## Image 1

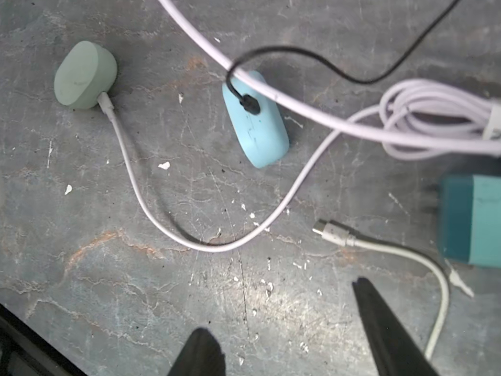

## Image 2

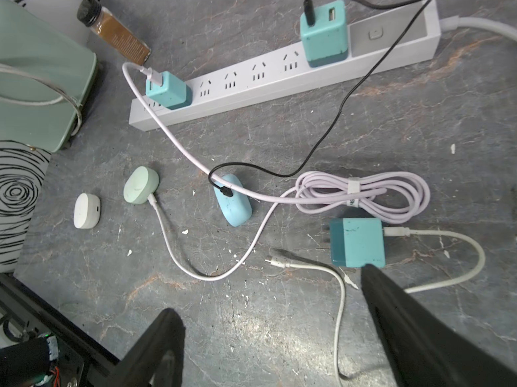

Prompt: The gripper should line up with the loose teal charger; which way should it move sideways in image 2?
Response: right

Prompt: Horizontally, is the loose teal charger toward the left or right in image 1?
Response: right

